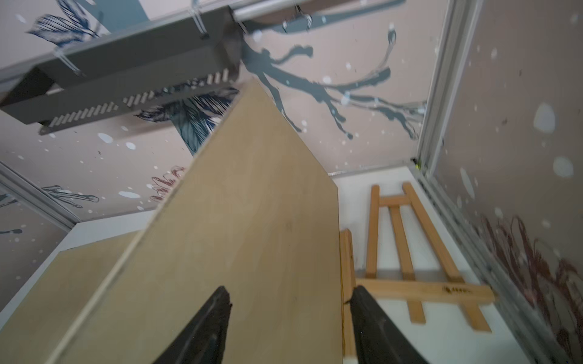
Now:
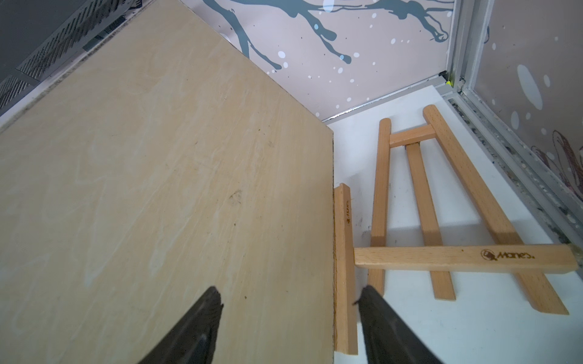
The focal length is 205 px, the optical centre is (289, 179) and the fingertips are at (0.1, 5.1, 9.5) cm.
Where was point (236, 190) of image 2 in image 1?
[289, 221]
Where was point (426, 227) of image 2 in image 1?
[404, 269]
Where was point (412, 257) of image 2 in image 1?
[395, 288]
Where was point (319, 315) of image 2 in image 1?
[334, 326]
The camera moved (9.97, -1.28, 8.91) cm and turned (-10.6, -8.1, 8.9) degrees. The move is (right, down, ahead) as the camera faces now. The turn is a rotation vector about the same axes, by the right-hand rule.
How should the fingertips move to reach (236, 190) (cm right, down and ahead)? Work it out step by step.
Same point in image 1: (289, 221)
Lens distortion: small
Corrected for the turn = (289, 221) rotated by (10.6, 8.1, -8.9) degrees = (321, 180)
Disparity in x = 321 - 236 = 85 px
Pixels from centre = 321 - 289 = 32 px
Depth = (focal length * move right - pixels from centre * move ahead) / disparity = (205 * 9.97 - 32 * 8.91) / 85 = (2043.85 - 285.12) / 85 = 1758.73 / 85 = 20.7 cm
Right of the camera = (x - centre x) * depth / focal length = (236 - 289) * 20.7 / 205 = -5.4 cm
Down from the camera = (y - centre y) * depth / focal length = (190 - 179) * 20.7 / 205 = 1.1 cm
From the fingertips = (right, down, depth) - fingertips = (-5.4, 1.1, 20.7) - (0.1, 5.1, 9.5) = (-5.5, -4.0, 11.2) cm
Between the fingers? no
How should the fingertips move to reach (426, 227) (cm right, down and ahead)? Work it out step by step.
Same point in image 1: (404, 269)
Lens distortion: small
Corrected for the turn = (404, 269) rotated by (10.6, 8.1, -8.9) degrees = (448, 212)
Disparity in x = 448 - 426 = 22 px
Pixels from centre = 448 - 289 = 159 px
Depth = (focal length * move right - pixels from centre * move ahead) / disparity = (205 * 9.97 - 159 * 8.91) / 22 = (2043.85 - 1416.69) / 22 = 627.16 / 22 = 28.5 cm
Right of the camera ≈ 19.1 cm
Down from the camera ≈ 6.2 cm
From the fingertips = (right, down, depth) - fingertips = (19.1, 6.2, 28.5) - (0.1, 5.1, 9.5) = (19.0, 1.1, 19.0) cm
Between the fingers? no
